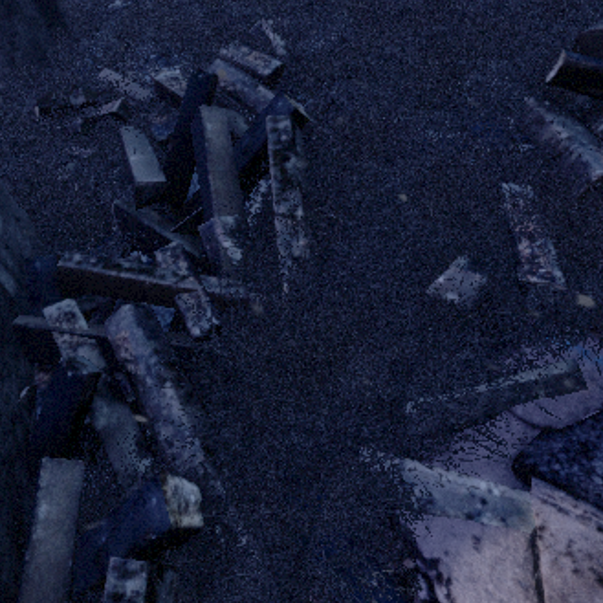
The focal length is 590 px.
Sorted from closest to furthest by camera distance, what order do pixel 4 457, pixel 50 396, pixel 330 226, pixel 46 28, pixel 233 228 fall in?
1. pixel 4 457
2. pixel 50 396
3. pixel 330 226
4. pixel 233 228
5. pixel 46 28

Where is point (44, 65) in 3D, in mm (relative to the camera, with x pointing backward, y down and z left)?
(-7272, -3243, 3506)

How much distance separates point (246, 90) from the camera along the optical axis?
4665mm

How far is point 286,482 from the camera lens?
95.5 inches

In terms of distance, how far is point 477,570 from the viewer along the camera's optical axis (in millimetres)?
2315

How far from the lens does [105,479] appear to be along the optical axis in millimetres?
2933

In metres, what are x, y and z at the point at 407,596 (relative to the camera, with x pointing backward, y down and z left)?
(-2.33, 1.04, -0.35)

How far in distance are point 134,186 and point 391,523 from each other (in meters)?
2.71

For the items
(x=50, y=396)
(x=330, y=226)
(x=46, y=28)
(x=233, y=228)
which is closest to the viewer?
(x=50, y=396)

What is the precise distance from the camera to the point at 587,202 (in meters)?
2.95

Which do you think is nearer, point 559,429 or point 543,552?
point 543,552

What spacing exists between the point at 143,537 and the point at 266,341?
3.31 feet

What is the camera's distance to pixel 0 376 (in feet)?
8.94

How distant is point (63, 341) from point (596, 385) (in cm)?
251

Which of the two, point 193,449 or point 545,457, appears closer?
point 545,457

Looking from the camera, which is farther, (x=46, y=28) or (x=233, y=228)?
(x=46, y=28)

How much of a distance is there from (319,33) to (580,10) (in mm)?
2356

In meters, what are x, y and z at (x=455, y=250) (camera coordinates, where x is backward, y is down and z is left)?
(-3.30, -0.29, -0.78)

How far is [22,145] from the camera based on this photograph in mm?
5458

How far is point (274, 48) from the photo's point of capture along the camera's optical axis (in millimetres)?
5433

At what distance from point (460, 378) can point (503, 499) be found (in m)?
0.52

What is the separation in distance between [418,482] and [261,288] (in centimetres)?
116

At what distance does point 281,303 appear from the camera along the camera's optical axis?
126 inches
